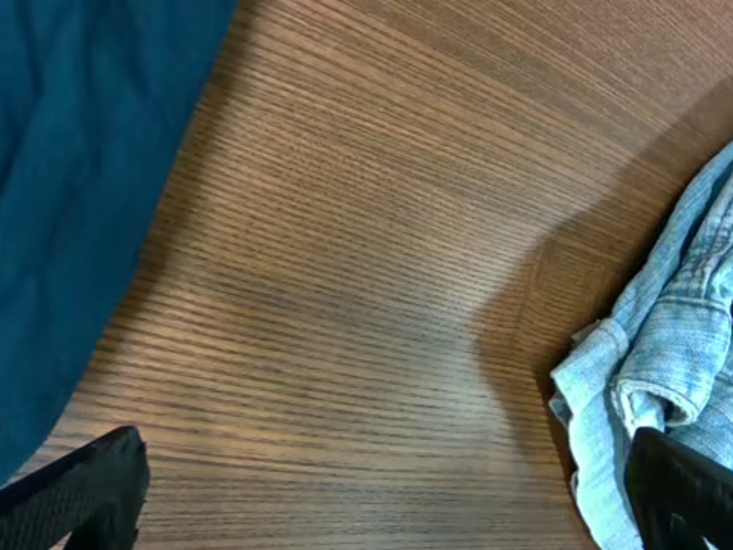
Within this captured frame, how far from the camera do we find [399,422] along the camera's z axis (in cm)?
16.7

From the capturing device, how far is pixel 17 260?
0.10 meters

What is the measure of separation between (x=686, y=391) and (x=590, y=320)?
4.9cm

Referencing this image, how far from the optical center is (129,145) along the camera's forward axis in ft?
0.33

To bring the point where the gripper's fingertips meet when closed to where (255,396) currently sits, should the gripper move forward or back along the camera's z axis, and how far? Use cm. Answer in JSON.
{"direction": "forward", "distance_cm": 5.0}

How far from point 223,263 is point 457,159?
83 millimetres

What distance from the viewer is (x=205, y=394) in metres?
0.14

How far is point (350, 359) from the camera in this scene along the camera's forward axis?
0.16 meters

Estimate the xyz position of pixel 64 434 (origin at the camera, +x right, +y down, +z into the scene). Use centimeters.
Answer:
(-7.5, 4.0, 12.6)

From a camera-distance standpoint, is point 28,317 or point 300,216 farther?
point 300,216

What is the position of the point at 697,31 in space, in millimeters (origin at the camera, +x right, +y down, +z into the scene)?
(147, -108, 211)

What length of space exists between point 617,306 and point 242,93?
0.503ft

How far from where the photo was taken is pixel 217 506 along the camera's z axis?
0.472 ft

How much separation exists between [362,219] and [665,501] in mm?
105

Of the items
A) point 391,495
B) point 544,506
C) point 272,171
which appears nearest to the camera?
point 272,171

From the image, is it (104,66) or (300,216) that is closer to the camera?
(104,66)

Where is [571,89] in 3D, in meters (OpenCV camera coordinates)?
(0.078, -0.070, 0.184)

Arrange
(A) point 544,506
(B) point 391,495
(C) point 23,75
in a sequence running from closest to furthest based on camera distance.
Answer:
(C) point 23,75 < (B) point 391,495 < (A) point 544,506

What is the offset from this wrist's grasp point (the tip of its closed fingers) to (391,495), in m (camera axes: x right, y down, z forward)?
(0.005, 0.042, 0.074)

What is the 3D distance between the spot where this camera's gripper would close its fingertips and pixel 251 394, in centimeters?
6.2

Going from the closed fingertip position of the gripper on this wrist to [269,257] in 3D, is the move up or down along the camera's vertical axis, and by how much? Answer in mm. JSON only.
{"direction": "up", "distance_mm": 39}

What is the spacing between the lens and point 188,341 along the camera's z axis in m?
0.14

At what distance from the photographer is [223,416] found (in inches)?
5.58

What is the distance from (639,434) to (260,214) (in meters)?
0.11

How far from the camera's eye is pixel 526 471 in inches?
7.67

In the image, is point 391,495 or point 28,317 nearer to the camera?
point 28,317

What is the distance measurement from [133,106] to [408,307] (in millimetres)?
98
